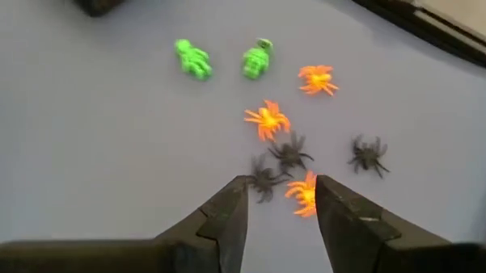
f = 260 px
[request] From the camera's view, which side of the green skeleton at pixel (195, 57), left or right, is farther from the gripper?
[reply] left
[request] Treating the image as a 2D array with row 0 at the bottom, is the black spider at pixel (288, 154) in a lower-numbered row than the green skeleton?
[reply] yes
[request] Looking from the camera, where would a wedge on the green skeleton stop it from drifting sideways into the orange spider at pixel (268, 118), right or left?
[reply] right
